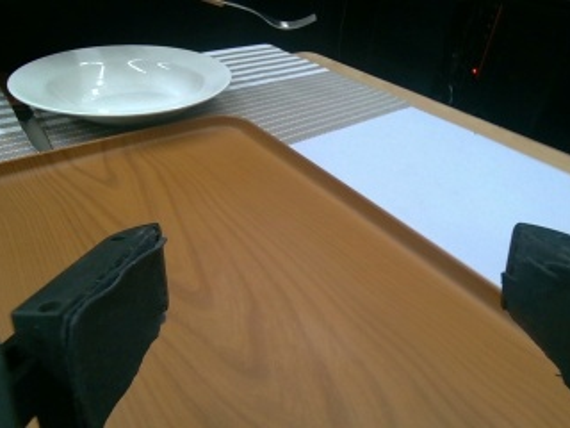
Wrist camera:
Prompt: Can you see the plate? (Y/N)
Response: Y

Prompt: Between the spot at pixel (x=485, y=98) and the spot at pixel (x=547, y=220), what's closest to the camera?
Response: the spot at pixel (x=547, y=220)

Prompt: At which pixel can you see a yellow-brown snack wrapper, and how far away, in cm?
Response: not in this picture

